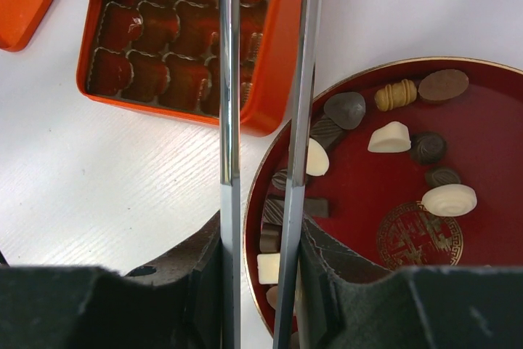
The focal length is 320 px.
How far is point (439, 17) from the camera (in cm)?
26.9
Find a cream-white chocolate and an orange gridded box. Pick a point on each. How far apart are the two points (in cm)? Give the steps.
Cream-white chocolate: pixel (450, 200), depth ≈ 24.7 cm
Orange gridded box: pixel (149, 52), depth ≈ 27.9 cm
Difference in the image plane ≈ 28.2 cm
Depth difference = 27.9 - 24.7 = 3.2 cm
Straight-line distance = √(difference in the image plane² + depth difference²) = √(28.2² + 3.2²) = 28.4 cm
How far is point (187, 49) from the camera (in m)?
0.278
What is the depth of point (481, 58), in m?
0.263
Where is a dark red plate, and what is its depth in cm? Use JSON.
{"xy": [504, 125], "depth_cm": 25.6}
